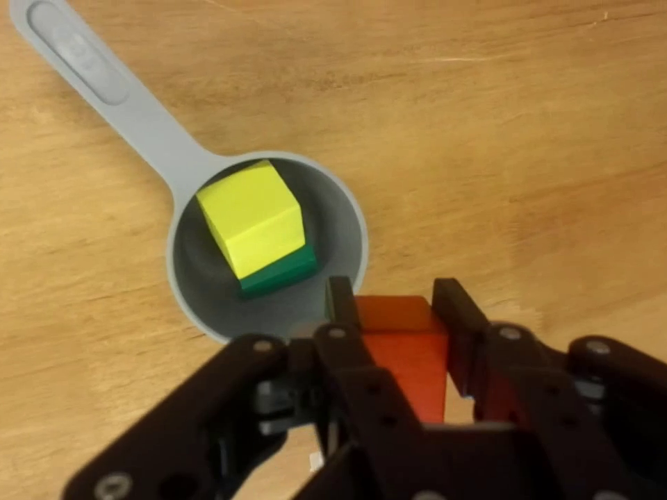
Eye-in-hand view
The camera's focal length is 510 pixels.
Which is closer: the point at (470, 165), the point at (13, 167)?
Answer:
The point at (13, 167).
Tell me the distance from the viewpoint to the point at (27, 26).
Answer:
Around 6.4 inches.
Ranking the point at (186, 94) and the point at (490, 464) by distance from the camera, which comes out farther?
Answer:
The point at (186, 94).
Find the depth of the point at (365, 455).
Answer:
Around 3.1 inches.
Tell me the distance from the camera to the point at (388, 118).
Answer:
Around 10.8 inches.
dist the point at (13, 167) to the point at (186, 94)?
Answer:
Around 3.3 inches.
